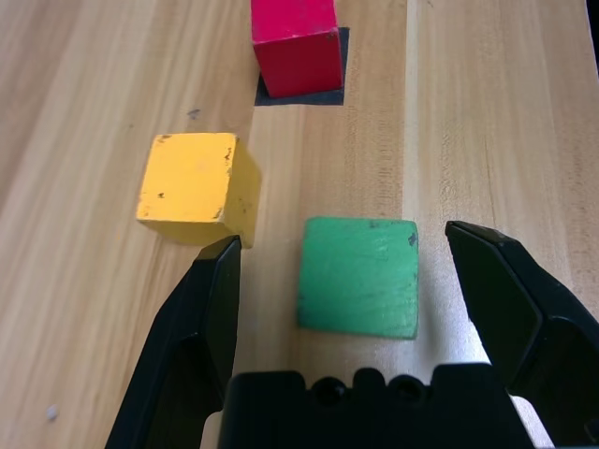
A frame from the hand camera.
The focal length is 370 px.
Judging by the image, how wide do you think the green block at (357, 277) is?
About 42 millimeters, judging by the image.
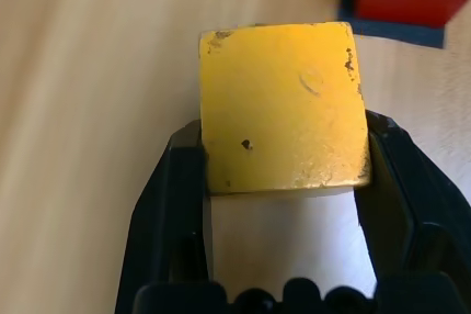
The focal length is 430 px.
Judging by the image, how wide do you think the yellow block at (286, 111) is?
About 41 millimeters, judging by the image.
